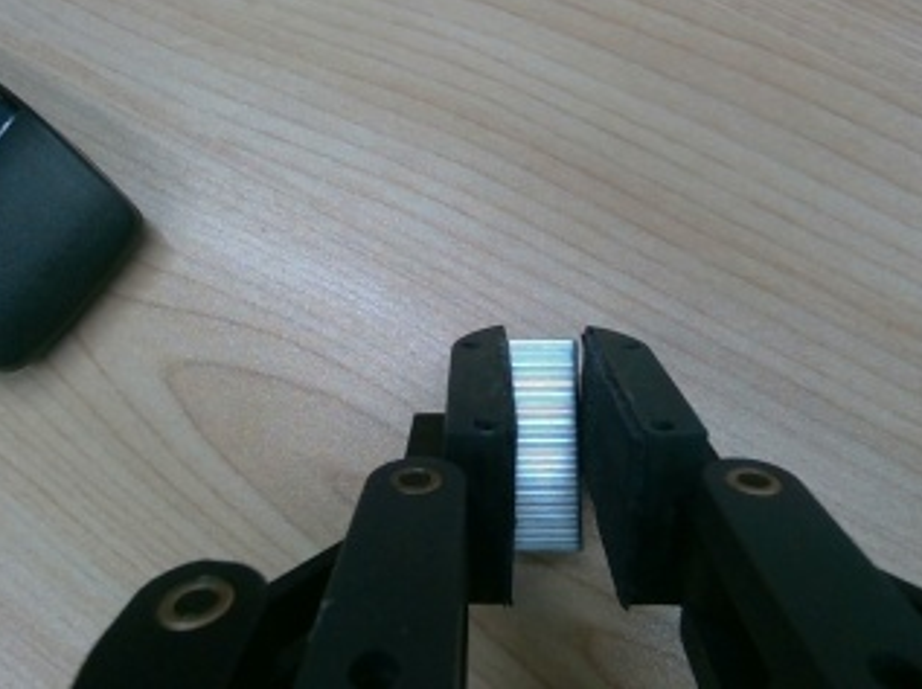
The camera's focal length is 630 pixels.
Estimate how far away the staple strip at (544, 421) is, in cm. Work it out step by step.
Physical span ≈ 3.1 cm
Edge pixels: (543, 341), (547, 550)
Apparent span = sqrt((547 - 543)^2 + (550 - 341)^2) = 209 px
Distance from the camera = focal length * physical span / apparent span = 630 * 3.1 / 209 = 9.3 cm
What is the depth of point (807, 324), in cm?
12.2
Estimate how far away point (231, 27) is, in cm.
14.5
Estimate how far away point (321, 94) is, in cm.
14.0
